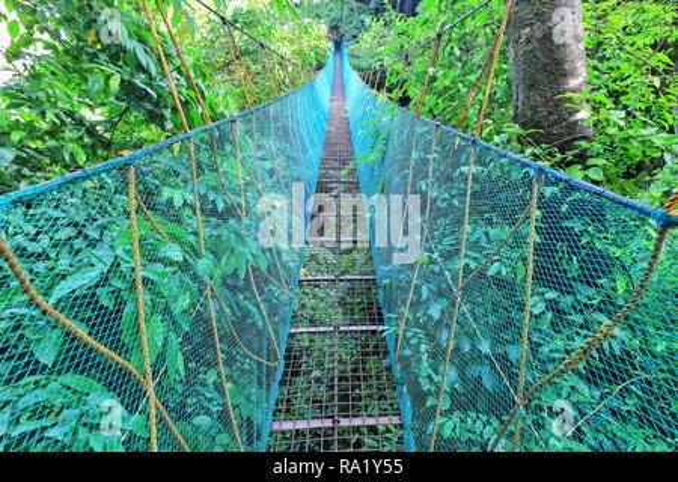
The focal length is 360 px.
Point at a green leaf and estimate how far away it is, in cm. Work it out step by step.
Location: (77, 282)
Edge pixels: (48, 300), (106, 265)
Span in pixels = sqrt((106 - 48)^2 + (300 - 265)^2) = 68 px
Real span: about 25.0 cm
Distance from the camera = focal length * real span / span in pixels = 360 * 25.0 / 68 = 132.4 cm
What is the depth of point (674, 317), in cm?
124.2
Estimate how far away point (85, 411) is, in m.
1.269
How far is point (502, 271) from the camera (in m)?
1.938
